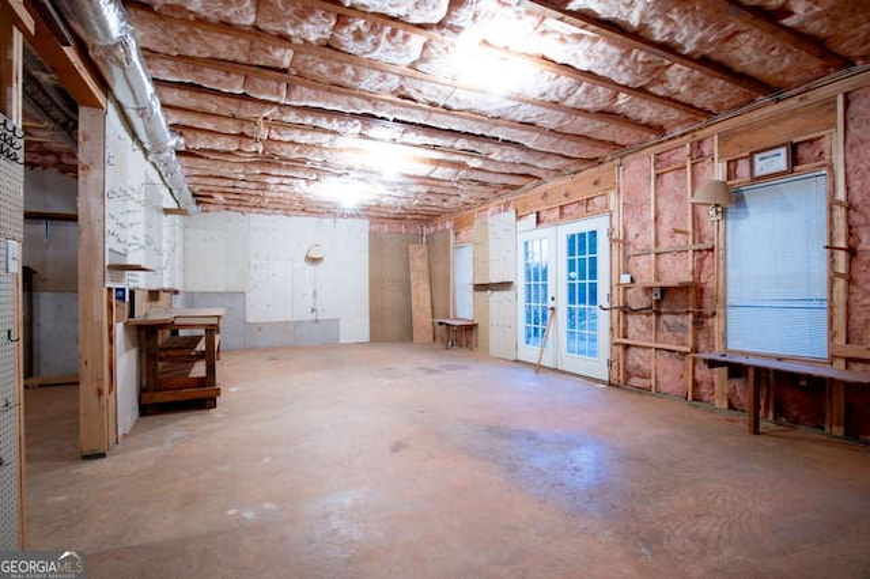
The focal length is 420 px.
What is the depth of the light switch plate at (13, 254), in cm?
167.5
